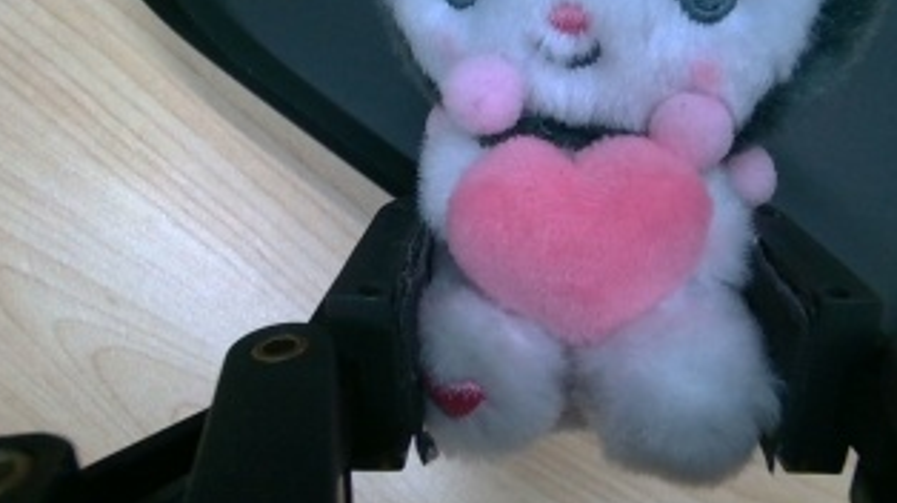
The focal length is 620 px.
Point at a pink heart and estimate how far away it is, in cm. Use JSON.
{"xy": [578, 227], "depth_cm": 6.1}
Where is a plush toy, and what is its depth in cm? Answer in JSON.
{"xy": [624, 10], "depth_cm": 6.2}
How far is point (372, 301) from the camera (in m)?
0.070
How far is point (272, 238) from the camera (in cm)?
18.7
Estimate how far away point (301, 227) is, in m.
0.187
